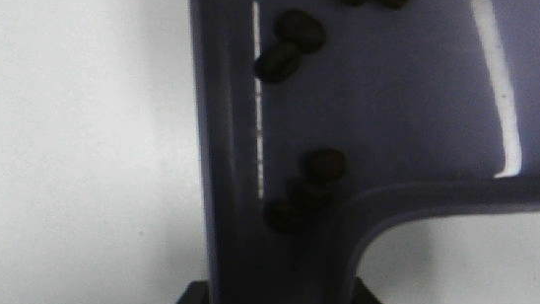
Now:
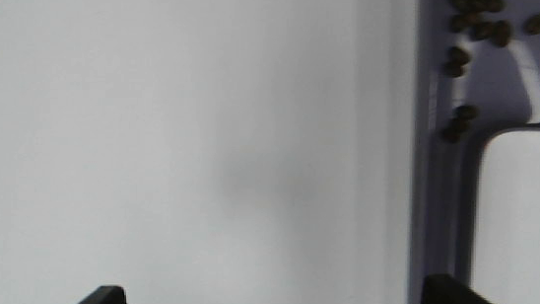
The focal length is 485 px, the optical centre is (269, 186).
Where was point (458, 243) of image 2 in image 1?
out of view
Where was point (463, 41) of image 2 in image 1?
out of view
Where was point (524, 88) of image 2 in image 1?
out of view
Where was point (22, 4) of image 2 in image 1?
out of view
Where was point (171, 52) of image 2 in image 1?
out of view
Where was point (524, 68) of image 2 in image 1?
out of view
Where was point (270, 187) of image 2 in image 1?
[189, 236]
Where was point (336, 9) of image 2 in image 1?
out of view
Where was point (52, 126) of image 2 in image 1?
out of view
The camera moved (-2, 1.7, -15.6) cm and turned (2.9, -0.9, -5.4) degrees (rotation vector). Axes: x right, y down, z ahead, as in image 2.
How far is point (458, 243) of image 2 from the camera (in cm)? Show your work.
In image 1: out of view, so can't triangulate
Depth by eye ≈ 28.2 cm
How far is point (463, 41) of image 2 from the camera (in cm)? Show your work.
In image 1: out of view, so can't triangulate
Depth by eye ≈ 26.3 cm
